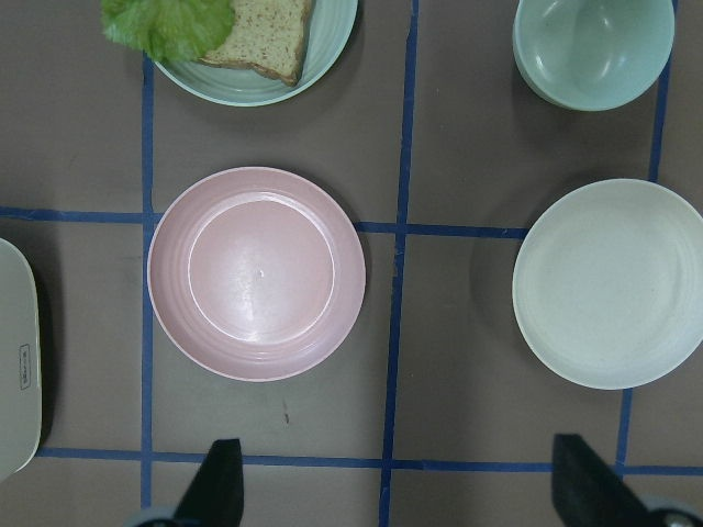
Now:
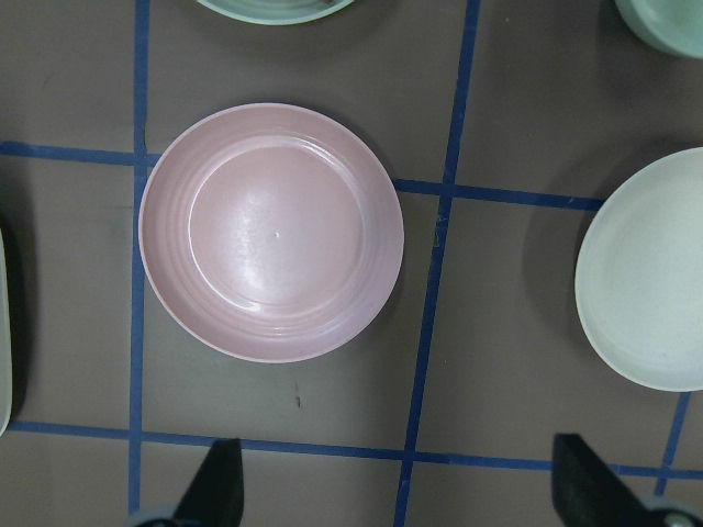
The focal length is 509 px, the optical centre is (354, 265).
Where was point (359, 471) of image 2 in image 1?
[344, 480]
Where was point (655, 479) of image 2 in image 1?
hidden
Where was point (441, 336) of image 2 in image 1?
[406, 353]
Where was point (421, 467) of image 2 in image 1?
[398, 474]
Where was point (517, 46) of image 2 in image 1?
[447, 111]
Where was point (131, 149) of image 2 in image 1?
[140, 210]
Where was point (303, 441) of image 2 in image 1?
[293, 454]
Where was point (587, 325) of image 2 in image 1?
[528, 335]
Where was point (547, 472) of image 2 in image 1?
[512, 473]
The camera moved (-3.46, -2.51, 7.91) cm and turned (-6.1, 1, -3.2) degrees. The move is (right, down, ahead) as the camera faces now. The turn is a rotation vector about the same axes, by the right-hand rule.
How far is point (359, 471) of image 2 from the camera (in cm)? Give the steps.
Match in image 1: (344, 480)
Lens distortion: small
Without the rotation = (344, 480) rotated by (6.1, -1, 3.2) degrees = (326, 418)
Parallax in y = 418 - 471 = -53 px
Pixels from centre = 418 - 265 = 153 px
Depth = (focal length * move down - pixels from centre * move ahead) / parallax = (509 * (-2.51) - 153 * 7.91) / (-53) = (-1277.59 - 1210.23) / (-53) = -2487.82 / (-53) = 46.9 cm
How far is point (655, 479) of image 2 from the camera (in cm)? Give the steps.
Match in image 1: hidden, so can't triangulate
Depth ~ 47.9 cm
